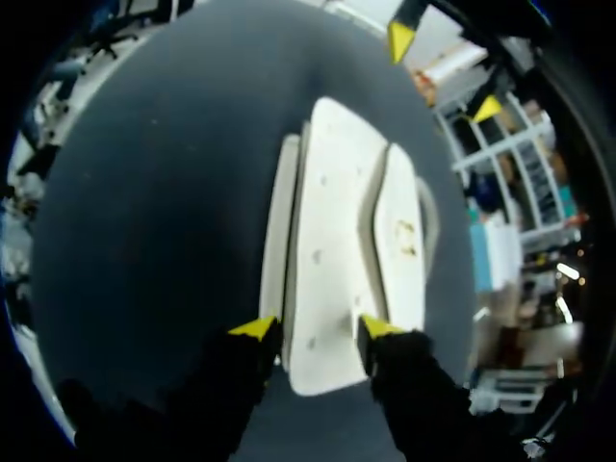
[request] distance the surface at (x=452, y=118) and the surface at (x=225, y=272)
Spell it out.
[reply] One hundred sixty-four inches
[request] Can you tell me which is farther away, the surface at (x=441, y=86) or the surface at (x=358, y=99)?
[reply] The surface at (x=441, y=86)
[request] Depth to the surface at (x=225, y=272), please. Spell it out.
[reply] Five inches
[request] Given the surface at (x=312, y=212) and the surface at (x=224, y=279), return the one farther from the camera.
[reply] The surface at (x=224, y=279)
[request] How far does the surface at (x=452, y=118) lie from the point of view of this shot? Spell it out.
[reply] One hundred three inches
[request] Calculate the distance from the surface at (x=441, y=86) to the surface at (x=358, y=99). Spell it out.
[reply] One hundred thirty-eight inches
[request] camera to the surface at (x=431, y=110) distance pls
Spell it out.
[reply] One hundred three inches
